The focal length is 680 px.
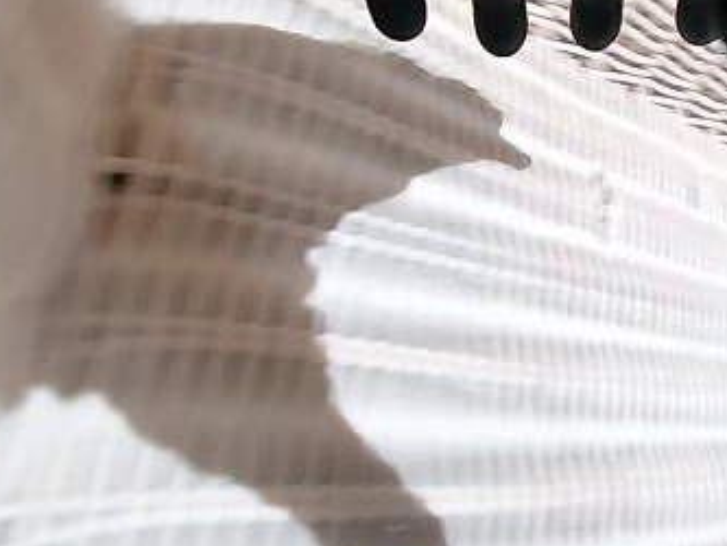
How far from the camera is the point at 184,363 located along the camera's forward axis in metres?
0.148

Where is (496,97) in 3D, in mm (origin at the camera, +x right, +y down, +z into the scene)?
(41, -56, 210)

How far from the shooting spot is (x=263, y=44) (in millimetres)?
171

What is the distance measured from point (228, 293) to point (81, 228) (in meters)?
0.030

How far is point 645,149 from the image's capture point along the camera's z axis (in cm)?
24.3

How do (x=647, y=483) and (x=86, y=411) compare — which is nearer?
(x=86, y=411)

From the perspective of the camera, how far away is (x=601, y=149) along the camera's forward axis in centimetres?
23.1

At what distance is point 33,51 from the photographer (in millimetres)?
130

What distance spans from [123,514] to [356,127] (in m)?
0.100

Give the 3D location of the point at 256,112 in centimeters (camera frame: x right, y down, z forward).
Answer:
(-2.4, -3.8, 16.8)

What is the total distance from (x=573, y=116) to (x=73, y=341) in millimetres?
164

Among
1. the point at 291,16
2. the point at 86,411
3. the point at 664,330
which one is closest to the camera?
the point at 86,411

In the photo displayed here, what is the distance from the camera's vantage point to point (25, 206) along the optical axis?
0.130 m

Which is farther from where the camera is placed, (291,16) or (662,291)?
(662,291)

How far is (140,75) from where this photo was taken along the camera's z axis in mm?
157

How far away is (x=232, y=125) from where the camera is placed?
164mm

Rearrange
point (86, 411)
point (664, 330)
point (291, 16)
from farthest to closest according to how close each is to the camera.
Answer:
1. point (664, 330)
2. point (291, 16)
3. point (86, 411)

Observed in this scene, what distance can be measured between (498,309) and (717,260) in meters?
0.118

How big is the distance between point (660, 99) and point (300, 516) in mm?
197

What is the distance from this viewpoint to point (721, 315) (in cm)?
24.6

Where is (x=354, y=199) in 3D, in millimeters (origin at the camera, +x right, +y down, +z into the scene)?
(-2, -19, 177)

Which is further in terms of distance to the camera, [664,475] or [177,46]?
[664,475]

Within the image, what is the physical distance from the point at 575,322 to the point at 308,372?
9.2 cm
